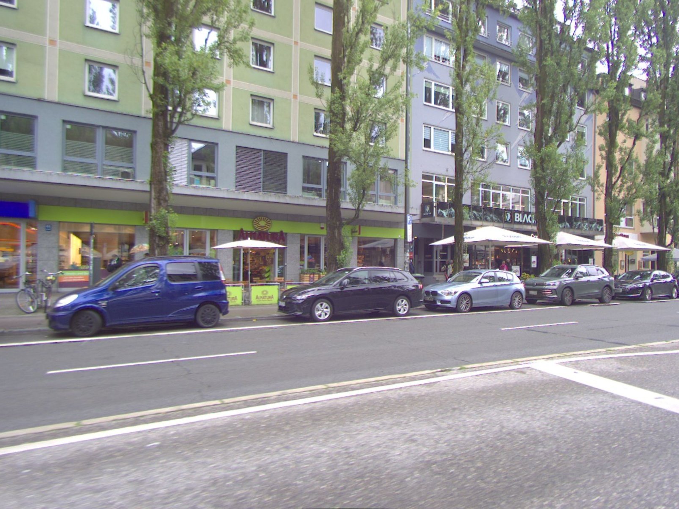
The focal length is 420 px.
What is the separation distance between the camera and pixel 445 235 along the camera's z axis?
80.4ft

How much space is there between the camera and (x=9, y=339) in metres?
8.16

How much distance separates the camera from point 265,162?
22142 mm

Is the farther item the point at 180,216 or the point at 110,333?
the point at 180,216

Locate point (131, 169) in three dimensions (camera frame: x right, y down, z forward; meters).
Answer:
(-9.43, -3.72, 19.22)

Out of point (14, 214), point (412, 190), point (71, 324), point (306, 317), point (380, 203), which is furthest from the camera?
point (412, 190)

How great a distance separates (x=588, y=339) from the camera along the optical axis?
8198 millimetres

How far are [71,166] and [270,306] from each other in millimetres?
11486

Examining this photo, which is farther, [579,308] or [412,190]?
[412,190]

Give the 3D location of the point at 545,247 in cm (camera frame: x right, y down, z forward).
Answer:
(1209, -40, 2431)

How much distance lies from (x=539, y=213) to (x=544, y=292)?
9441 mm

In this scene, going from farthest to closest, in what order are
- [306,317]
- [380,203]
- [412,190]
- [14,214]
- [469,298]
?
[412,190], [380,203], [14,214], [469,298], [306,317]

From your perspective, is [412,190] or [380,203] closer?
[380,203]

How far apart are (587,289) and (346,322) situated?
12103mm

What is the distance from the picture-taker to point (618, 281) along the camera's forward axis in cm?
1990

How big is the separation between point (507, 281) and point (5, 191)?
1988 centimetres

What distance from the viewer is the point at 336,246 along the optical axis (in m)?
17.8

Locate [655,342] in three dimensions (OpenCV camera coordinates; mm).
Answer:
(5671, 1508, 7361)

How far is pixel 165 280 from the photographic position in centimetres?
979

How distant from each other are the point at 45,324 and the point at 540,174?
2414 cm

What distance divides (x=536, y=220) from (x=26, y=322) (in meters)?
24.2

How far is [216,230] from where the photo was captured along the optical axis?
20.9m

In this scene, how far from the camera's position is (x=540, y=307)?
14397 mm
